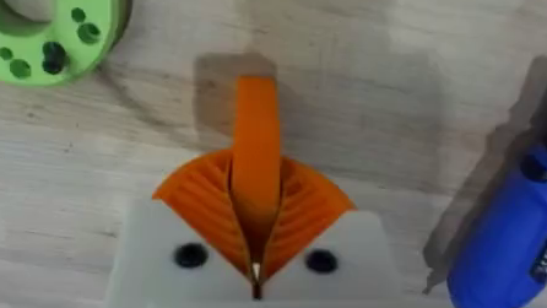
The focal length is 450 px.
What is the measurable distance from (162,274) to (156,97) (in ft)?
0.376

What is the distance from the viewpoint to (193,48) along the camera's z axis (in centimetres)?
21.5

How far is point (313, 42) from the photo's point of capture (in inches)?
8.50

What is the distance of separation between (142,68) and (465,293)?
0.718 ft

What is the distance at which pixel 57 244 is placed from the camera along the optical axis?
285 mm

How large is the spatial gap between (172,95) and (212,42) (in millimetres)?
36

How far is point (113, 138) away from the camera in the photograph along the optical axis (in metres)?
0.241

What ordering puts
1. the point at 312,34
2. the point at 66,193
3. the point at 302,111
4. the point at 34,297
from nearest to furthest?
1. the point at 312,34
2. the point at 302,111
3. the point at 66,193
4. the point at 34,297

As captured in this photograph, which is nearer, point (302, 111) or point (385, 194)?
point (302, 111)

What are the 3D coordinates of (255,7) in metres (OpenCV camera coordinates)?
(-0.008, -0.068, 0.205)

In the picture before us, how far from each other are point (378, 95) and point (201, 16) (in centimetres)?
9.7

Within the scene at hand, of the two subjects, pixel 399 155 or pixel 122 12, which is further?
pixel 399 155

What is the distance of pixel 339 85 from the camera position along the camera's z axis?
0.752 feet

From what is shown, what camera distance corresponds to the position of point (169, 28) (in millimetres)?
209

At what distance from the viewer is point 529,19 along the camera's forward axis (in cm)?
21.4

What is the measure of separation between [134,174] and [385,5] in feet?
0.532

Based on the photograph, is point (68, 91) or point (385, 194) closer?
point (68, 91)

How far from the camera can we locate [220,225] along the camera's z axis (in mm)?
169

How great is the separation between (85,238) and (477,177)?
241mm

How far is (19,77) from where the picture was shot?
19.8 centimetres

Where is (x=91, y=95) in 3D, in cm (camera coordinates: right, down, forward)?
(-9.4, -3.1, 22.6)

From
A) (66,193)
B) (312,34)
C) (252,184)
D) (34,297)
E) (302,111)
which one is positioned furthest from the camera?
(34,297)

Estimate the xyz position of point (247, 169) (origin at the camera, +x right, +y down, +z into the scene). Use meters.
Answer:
(-0.011, 0.007, 0.186)
